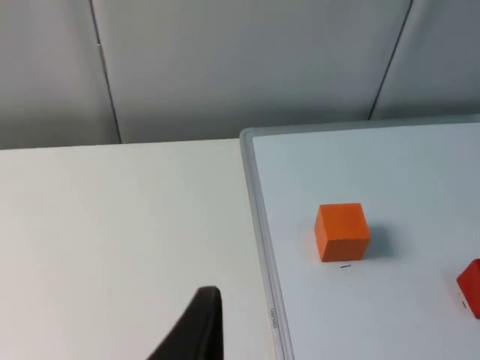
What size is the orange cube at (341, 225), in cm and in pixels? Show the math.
True size ≈ 6.8 cm
Endpoints: (340, 204), (344, 260)
Size in pixels = √((344 - 340)² + (260 - 204)²) = 56 px
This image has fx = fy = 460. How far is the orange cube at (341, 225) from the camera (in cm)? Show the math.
Depth = focal length · true size / size in pixels = 460 · 6.8 / 56 = 55.9 cm
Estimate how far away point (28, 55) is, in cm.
61.6
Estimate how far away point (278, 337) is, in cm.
50.0
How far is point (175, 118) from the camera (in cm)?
72.3
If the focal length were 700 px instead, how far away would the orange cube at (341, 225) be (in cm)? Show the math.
Depth = focal length · true size / size in pixels = 700 · 6.8 / 56 = 85.0 cm
